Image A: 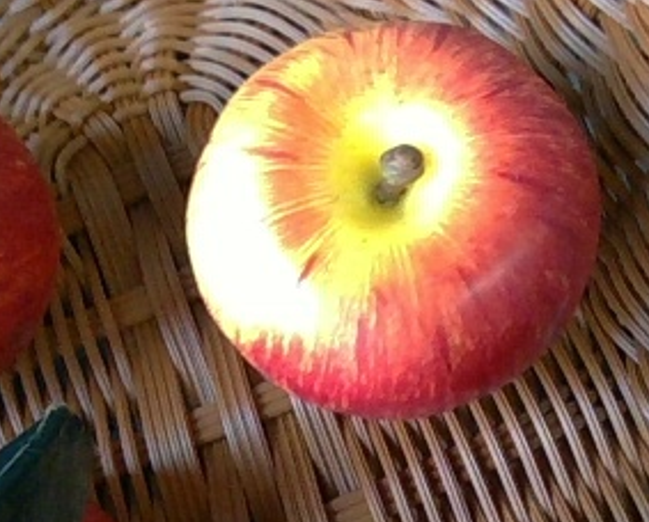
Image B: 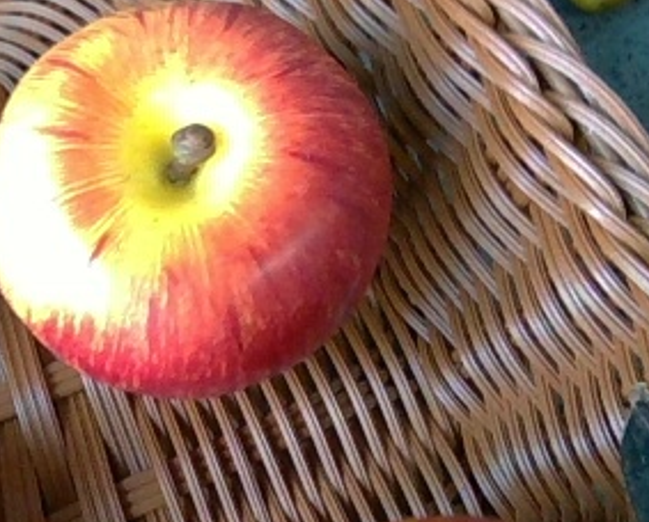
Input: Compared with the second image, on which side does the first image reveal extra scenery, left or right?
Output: left
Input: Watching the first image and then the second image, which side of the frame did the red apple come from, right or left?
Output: right
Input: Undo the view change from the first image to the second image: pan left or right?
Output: left
